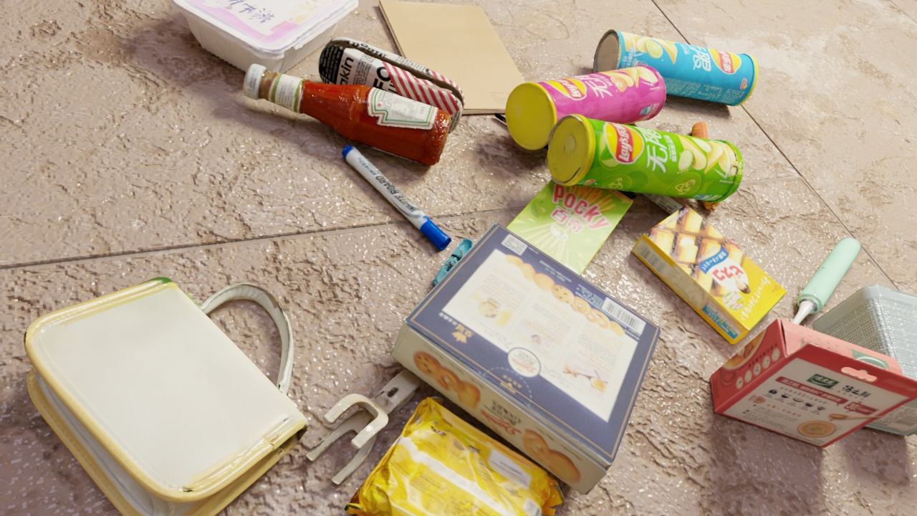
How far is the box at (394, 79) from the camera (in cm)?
69.9
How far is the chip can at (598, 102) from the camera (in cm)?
76.3
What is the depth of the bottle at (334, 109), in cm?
66.4
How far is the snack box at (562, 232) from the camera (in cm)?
67.6
